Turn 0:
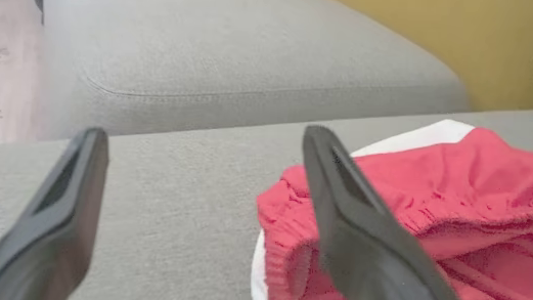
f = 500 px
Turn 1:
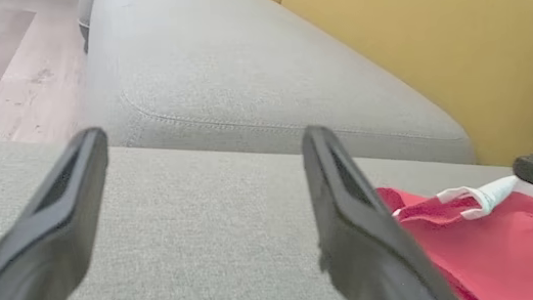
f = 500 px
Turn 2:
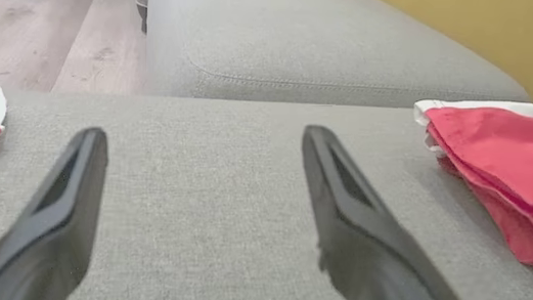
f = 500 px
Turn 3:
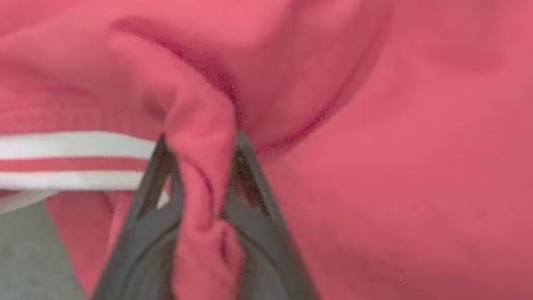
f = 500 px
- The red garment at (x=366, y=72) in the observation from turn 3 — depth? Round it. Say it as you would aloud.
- twelve centimetres
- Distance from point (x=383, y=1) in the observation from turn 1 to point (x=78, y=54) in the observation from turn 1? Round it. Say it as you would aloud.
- one hundred thirteen centimetres
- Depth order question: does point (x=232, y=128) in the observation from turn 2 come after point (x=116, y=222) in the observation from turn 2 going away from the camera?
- yes
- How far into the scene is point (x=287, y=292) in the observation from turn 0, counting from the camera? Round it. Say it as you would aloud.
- twenty centimetres
